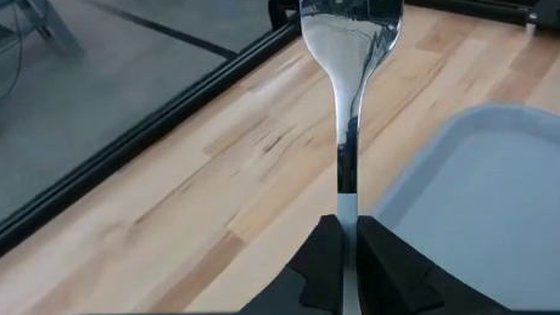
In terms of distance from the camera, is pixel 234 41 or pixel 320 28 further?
pixel 234 41

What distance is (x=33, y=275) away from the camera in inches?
16.97

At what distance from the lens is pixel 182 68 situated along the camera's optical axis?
2.571m

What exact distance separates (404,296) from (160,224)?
16.08 inches

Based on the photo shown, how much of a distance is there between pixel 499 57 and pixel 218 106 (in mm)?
386

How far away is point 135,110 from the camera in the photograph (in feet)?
7.756

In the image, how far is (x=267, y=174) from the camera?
45.2 centimetres

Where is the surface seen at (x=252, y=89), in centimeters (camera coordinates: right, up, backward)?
(-3.8, 9.8, -57.9)

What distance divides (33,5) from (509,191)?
3434mm

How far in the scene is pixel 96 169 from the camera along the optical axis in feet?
1.670

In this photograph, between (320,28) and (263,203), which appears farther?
(263,203)

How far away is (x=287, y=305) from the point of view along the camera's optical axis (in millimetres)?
60

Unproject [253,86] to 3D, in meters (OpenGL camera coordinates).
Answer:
(-0.037, 0.103, -0.584)

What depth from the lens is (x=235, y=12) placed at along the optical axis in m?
2.973

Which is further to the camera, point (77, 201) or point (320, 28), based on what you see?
point (77, 201)

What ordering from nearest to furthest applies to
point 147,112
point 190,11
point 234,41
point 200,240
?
point 200,240
point 147,112
point 234,41
point 190,11

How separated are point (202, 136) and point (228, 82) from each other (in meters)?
0.112

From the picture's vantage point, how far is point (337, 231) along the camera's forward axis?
0.307 feet

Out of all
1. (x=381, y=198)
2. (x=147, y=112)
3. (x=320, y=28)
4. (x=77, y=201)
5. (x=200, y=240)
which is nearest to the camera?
(x=320, y=28)

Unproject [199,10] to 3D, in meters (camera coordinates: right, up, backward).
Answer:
(-0.626, 1.152, -3.165)

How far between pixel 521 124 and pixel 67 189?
1.724ft

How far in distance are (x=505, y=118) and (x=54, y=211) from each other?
1.734ft

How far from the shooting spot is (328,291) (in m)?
0.064
